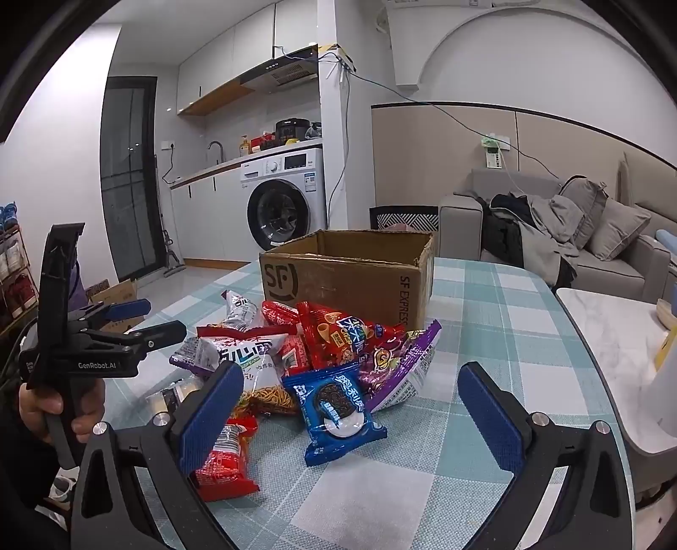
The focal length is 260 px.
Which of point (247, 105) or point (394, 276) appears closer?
point (394, 276)

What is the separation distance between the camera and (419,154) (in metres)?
2.122

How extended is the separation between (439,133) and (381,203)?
91.9 cm

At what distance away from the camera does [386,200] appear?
2.435 metres

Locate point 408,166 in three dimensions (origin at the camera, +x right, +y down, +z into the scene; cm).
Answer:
(55.1, -118.9, 221.3)

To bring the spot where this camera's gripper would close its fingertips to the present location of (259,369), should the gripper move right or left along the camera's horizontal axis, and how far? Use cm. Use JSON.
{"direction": "left", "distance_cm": 8.0}

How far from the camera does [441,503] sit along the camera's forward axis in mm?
137

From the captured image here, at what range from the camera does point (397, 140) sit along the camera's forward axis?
214.2 cm

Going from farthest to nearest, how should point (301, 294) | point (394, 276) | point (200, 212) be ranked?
1. point (200, 212)
2. point (301, 294)
3. point (394, 276)

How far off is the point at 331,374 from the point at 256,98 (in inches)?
137.05

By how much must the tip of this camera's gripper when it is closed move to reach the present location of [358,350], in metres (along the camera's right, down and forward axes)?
(0.007, 0.021, 0.127)

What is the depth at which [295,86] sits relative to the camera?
7.183ft

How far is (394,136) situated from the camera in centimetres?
213.6

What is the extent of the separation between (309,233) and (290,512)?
6.167 ft

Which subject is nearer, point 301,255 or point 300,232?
point 301,255

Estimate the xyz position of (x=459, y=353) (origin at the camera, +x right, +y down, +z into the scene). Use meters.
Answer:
(0.139, 0.077, 0.303)

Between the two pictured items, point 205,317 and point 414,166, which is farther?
point 414,166

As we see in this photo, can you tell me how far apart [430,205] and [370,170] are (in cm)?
65.2

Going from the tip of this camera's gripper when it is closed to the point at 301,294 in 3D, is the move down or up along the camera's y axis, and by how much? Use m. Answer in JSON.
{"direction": "up", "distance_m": 0.034}

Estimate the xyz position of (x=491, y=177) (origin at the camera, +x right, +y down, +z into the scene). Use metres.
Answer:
(1.177, -0.964, 1.780)

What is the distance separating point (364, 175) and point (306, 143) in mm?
617

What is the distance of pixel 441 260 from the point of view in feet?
2.111

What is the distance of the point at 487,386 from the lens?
0.081 m

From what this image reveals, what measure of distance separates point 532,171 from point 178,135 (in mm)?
4082

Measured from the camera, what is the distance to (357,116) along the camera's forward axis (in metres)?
1.768

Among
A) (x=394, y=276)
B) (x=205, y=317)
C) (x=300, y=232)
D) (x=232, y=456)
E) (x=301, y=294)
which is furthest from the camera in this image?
(x=300, y=232)

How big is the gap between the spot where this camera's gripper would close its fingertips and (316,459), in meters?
0.112
